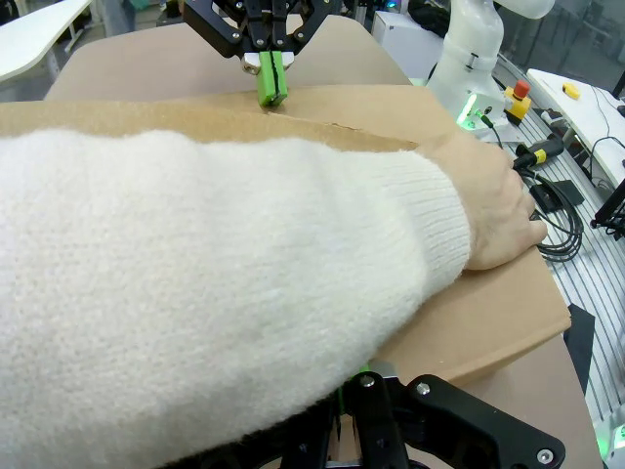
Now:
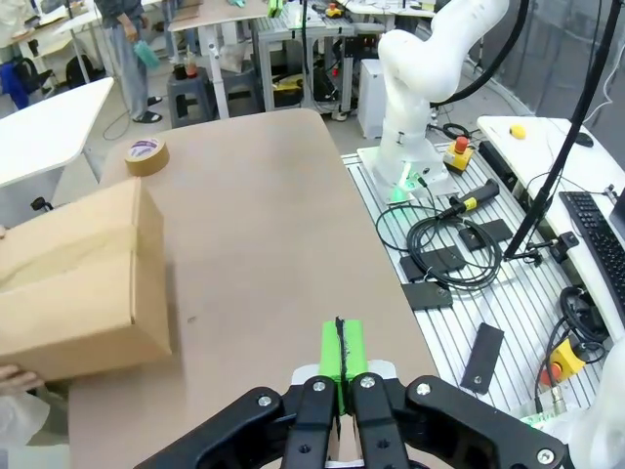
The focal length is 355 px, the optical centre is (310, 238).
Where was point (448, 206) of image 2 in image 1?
[515, 156]
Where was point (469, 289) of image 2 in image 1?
[552, 260]
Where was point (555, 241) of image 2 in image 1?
out of view
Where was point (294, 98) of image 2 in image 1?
hidden
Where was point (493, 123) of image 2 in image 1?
[545, 77]
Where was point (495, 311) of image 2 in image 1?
[580, 290]
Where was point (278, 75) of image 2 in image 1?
hidden
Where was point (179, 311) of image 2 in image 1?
hidden
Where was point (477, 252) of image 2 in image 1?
[552, 215]
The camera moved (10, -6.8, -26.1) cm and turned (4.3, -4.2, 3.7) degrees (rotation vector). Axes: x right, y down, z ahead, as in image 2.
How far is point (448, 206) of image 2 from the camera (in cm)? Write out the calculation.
Same point in image 1: (515, 156)
Lens distortion: too large to triangulate
Estimated depth ≈ 89.8 cm
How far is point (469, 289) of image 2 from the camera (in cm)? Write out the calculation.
Same point in image 1: (552, 260)
Lens distortion: too large to triangulate
Estimated depth ≈ 72.3 cm
